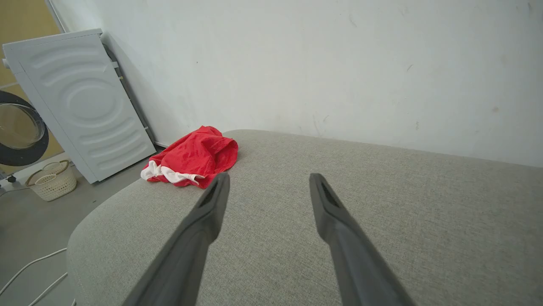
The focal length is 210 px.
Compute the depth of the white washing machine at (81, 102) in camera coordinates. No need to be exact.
~129 cm
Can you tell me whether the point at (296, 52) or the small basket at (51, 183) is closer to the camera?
the point at (296, 52)
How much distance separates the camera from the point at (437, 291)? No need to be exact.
~16 cm
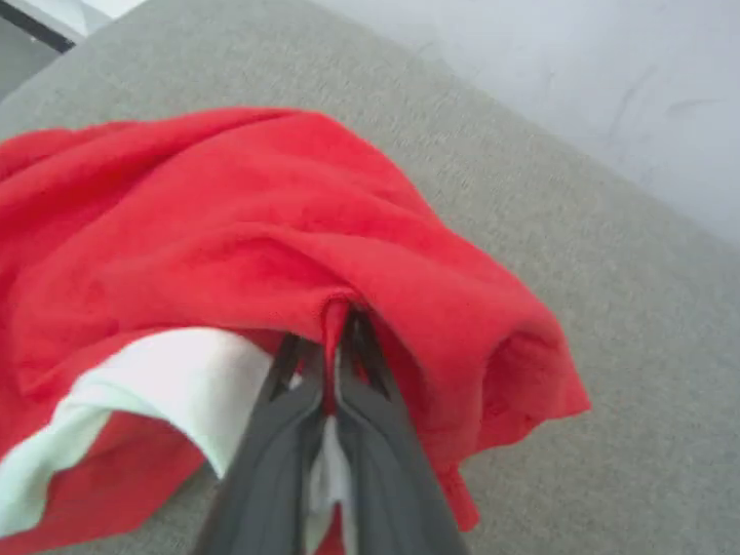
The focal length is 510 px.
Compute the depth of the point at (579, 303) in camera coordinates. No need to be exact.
~27 cm
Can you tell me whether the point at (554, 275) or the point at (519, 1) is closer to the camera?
the point at (554, 275)
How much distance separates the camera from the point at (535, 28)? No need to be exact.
~36 cm
